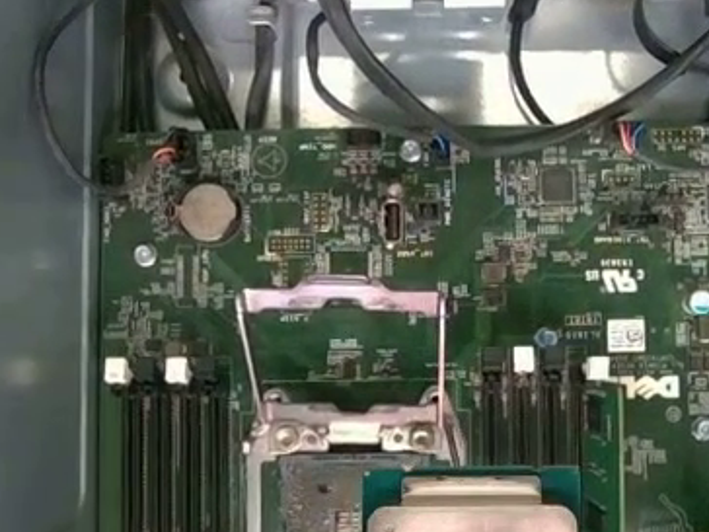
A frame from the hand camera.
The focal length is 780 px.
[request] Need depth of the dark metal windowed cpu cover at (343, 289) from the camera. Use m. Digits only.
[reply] 0.273
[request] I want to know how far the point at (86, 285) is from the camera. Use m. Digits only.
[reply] 0.277
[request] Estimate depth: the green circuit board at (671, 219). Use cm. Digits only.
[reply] 26.2
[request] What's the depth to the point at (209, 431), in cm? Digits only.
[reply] 27.2
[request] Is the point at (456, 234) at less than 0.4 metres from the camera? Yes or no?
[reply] Yes.
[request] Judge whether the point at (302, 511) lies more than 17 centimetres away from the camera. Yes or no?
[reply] Yes.
